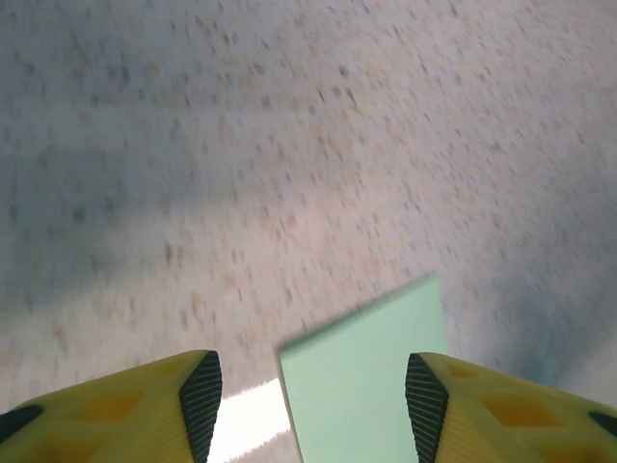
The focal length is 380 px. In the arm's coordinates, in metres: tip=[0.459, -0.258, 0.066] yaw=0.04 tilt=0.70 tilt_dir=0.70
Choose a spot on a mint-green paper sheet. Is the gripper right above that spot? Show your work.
Mint-green paper sheet: pixel (343, 371)
Where the gripper would land: (235, 316)
Gap right in the picture ≈ 0.050 m
Gap up in the picture ≈ -0.033 m
Picture right, in the arm's axes = (cos(yaw), sin(yaw)) = (cos(0.04), sin(0.04)) = (0.999, 0.040)
Picture up, in the arm's axes = (-sin(yaw), cos(yaw)) = (-0.040, 0.999)
Move = gap right × picture right + gap up × picture up = 0.050 × (0.999, 0.040) + (-0.033) × (-0.040, 0.999) = (0.051, -0.031) m
Goal = tip + move = (0.459, -0.258) + (0.051, -0.031) = (0.510, -0.289) m
Length of the move = √(0.051² + (-0.031)²) = 0.060 m
Lined up (within 0.02 m)? 0.060 ≥ 0.02, so no
